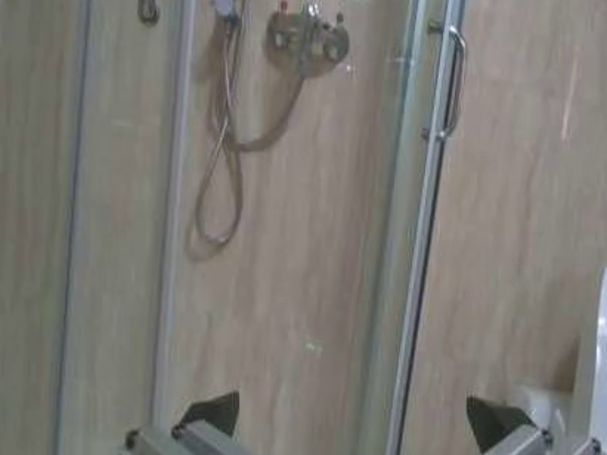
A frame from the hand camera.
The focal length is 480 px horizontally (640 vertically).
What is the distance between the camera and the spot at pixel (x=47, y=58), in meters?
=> 1.13
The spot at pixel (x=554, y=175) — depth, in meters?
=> 1.33
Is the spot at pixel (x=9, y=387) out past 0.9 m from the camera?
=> Yes
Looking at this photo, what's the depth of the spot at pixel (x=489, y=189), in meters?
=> 1.32
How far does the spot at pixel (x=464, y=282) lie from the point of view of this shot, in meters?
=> 1.33
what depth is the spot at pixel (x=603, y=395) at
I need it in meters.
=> 1.04
